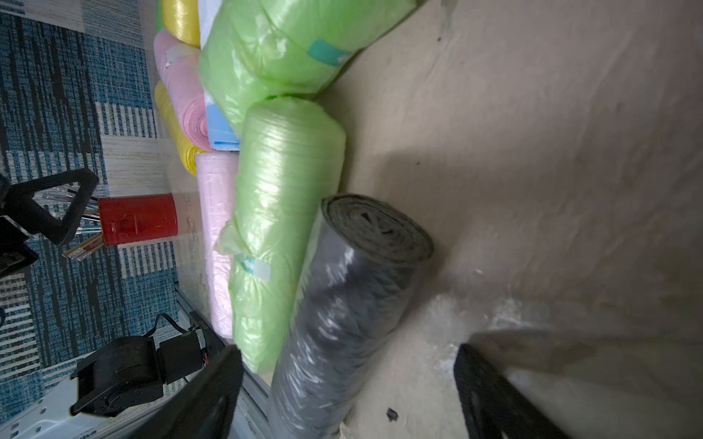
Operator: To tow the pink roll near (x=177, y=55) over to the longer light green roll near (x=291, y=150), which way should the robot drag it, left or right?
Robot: Right
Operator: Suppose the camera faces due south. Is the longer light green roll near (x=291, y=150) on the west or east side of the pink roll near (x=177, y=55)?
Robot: West
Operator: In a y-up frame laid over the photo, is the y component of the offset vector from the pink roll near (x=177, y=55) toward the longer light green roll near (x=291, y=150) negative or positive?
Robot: Negative
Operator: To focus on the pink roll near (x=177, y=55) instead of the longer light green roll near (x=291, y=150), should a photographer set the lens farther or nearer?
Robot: Farther
